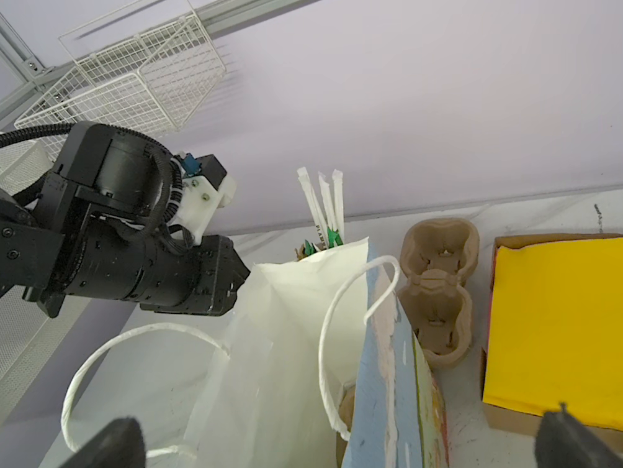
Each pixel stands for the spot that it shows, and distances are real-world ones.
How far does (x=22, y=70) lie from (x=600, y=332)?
935mm

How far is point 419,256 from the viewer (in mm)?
605

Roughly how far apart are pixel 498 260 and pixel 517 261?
0.074 feet

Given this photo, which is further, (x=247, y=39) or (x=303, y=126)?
(x=303, y=126)

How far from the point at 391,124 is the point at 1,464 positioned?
776 mm

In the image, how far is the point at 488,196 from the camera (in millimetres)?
672

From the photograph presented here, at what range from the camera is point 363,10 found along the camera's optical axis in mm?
519

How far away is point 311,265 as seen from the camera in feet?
1.149

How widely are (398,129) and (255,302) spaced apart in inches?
15.20

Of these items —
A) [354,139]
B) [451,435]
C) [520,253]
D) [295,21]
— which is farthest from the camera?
[354,139]

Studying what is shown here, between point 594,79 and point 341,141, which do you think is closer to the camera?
point 594,79

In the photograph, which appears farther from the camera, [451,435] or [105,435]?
[451,435]

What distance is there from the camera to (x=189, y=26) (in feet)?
1.944

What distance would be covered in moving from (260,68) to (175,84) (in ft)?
0.503

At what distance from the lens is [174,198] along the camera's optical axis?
1.153 ft

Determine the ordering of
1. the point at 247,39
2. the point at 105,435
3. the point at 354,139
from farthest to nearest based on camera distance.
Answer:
1. the point at 354,139
2. the point at 247,39
3. the point at 105,435

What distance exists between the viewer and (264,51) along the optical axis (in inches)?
23.87

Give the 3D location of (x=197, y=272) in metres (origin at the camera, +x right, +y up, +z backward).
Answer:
(-0.100, -0.030, -0.384)

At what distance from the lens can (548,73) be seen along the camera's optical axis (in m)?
0.509

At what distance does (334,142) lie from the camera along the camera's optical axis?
2.257 feet

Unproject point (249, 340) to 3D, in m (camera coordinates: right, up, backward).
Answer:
(-0.049, -0.079, -0.352)

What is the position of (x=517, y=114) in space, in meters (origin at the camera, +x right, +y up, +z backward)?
(0.290, 0.158, -0.559)

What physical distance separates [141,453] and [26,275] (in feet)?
0.734
